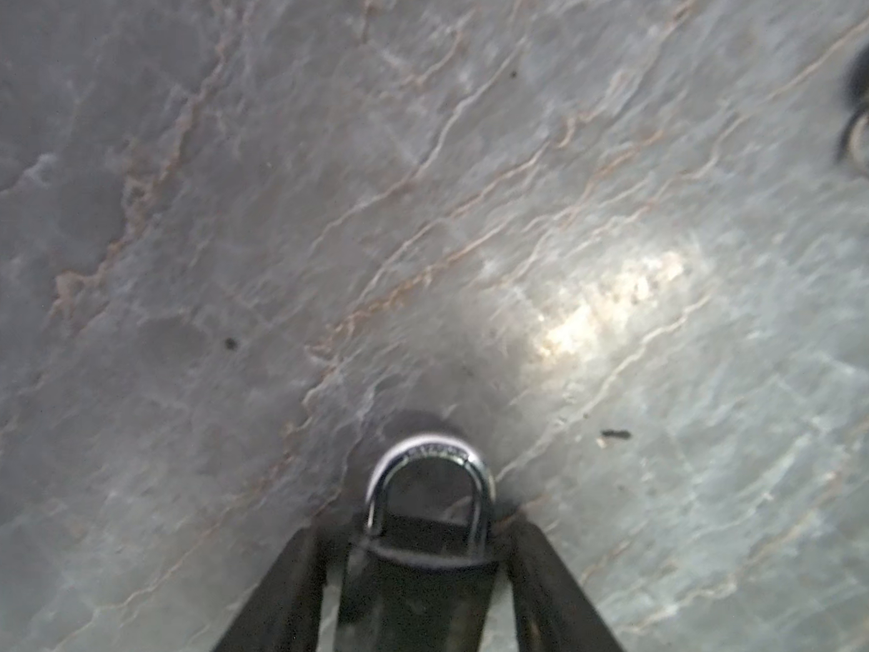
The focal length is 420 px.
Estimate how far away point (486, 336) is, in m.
0.087
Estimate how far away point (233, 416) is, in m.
0.091
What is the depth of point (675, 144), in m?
0.078
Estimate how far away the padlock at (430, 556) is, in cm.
8.7
